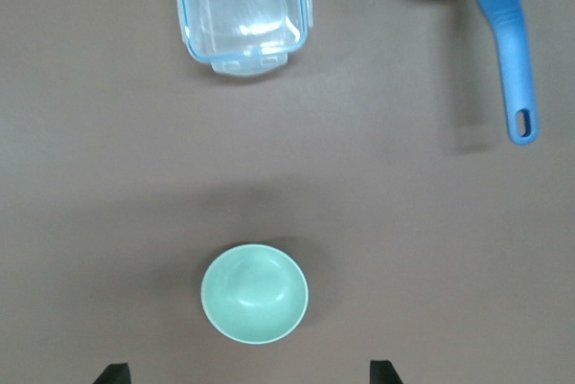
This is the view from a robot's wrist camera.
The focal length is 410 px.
Query: Looking at the picture, what's the actual width of the green bowl in millimetres?
Result: 139
